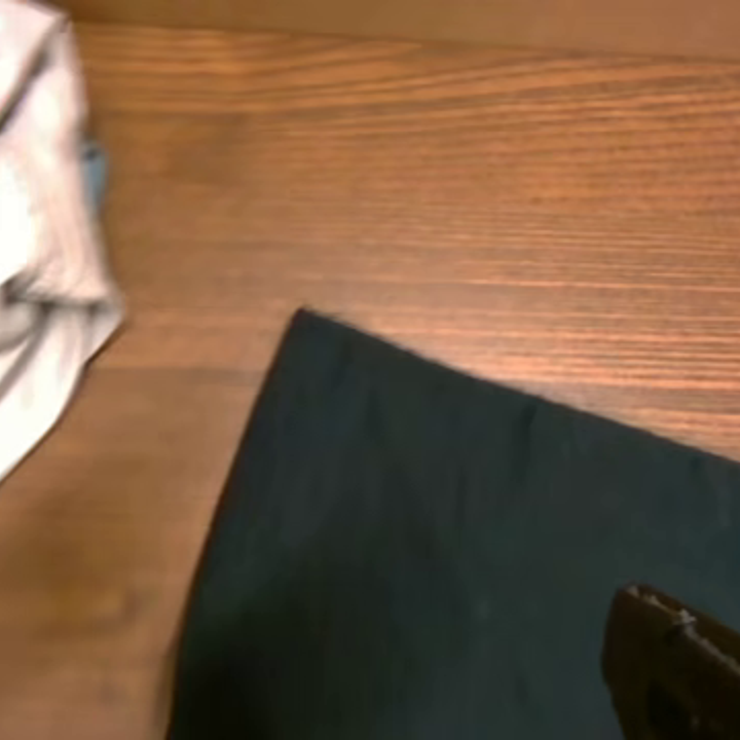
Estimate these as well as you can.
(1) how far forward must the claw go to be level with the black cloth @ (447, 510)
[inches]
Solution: Around 5.7 inches
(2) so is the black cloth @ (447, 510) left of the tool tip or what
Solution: Nope
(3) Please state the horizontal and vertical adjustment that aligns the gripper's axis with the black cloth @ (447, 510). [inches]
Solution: Right by 2.5 inches, down by 3.7 inches
